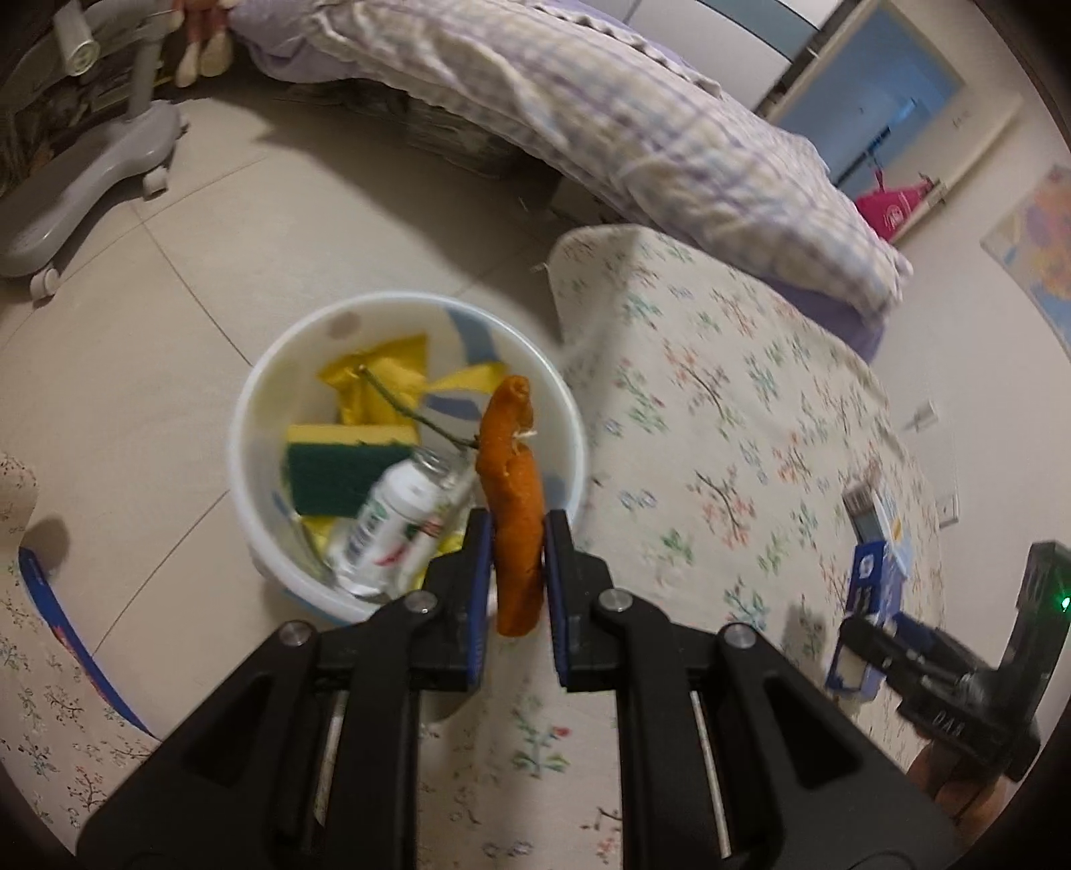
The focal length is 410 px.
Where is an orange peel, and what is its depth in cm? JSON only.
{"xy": [513, 496], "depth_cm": 11.4}
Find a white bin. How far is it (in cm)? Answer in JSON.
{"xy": [268, 375], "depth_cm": 18.3}
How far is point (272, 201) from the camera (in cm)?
59.0
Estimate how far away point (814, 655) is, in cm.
20.3
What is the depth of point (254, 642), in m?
0.33
